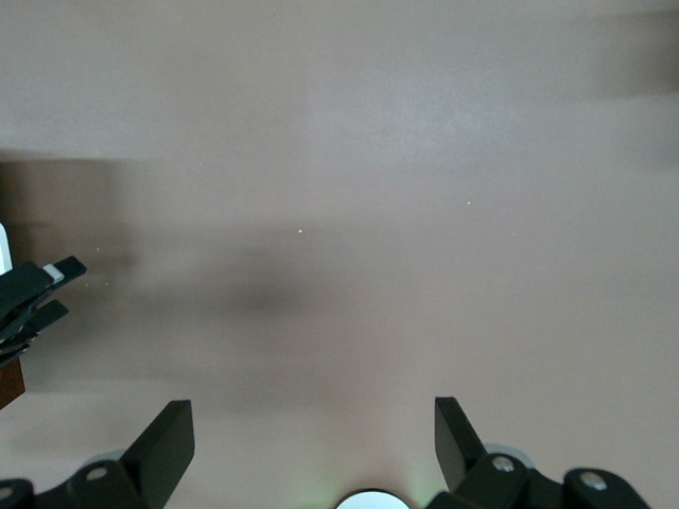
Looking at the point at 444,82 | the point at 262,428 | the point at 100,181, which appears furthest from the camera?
the point at 262,428

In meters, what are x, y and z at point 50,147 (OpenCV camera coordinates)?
(-0.429, -0.159, 0.598)

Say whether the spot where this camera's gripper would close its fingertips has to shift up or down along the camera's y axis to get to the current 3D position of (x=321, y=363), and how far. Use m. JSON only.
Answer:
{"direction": "down", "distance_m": 0.111}

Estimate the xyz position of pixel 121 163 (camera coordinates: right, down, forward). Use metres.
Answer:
(-0.325, -0.136, 0.600)

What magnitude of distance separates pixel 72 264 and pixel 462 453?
21.20 inches

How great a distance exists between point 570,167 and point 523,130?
0.09 meters

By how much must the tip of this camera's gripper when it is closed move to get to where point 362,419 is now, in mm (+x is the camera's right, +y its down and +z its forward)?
(44, 209, 510)

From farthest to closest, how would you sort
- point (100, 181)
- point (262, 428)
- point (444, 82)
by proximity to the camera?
point (262, 428) > point (100, 181) > point (444, 82)

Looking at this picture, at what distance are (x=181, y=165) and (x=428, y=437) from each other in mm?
578

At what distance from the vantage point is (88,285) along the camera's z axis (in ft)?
2.11

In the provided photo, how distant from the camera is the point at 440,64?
1.814 feet

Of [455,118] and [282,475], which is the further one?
[282,475]

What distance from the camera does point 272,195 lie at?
1.971ft

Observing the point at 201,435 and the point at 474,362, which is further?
the point at 201,435

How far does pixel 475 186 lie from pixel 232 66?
0.38 meters

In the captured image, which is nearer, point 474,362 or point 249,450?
point 474,362

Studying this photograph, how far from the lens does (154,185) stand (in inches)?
23.79

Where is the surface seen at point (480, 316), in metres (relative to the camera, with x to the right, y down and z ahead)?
(0.211, 0.092, 0.627)

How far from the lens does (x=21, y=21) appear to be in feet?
1.85

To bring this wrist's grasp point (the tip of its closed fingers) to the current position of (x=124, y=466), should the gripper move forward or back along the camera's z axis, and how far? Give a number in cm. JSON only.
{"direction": "back", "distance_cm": 5.2}

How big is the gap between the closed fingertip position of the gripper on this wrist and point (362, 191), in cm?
45.8

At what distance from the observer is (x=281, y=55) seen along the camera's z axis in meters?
0.56

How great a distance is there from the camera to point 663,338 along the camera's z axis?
622 millimetres

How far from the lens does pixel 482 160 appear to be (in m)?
0.58

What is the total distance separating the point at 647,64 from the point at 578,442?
576mm

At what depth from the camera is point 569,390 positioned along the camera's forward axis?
64.8cm

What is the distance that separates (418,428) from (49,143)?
2.359ft
